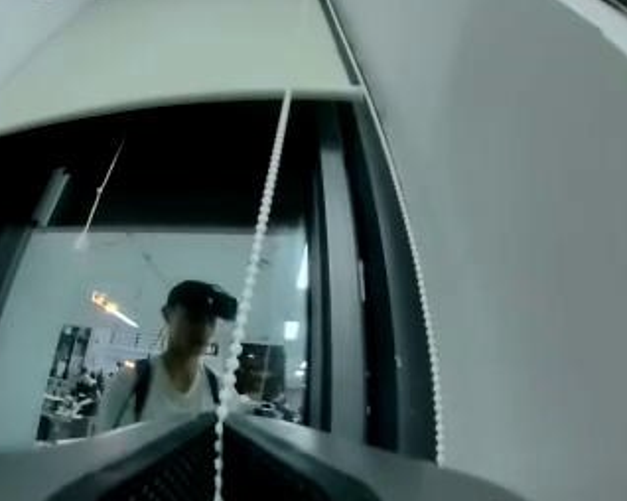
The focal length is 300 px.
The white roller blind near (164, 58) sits 42.0 cm from the camera.
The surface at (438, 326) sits 25.7 cm from the camera.
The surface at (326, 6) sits 60.4 cm from the camera.
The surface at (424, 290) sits 28.0 cm from the camera.
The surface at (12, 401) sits 34.7 cm from the camera.
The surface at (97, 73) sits 39.1 cm from the camera.
